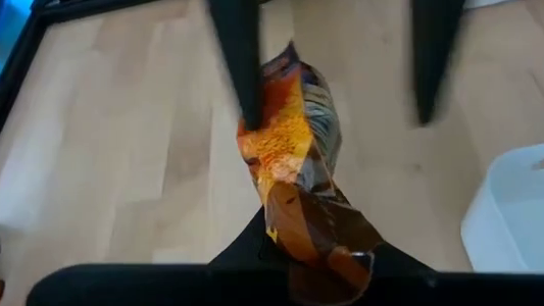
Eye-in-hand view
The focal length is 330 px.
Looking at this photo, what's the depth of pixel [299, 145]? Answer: 9.6 cm
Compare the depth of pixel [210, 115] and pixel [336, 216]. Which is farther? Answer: Pixel [210, 115]
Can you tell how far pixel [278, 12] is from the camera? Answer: 40.8 cm
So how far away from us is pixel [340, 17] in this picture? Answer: 38.5 cm
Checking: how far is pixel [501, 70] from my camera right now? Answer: 31.4 cm
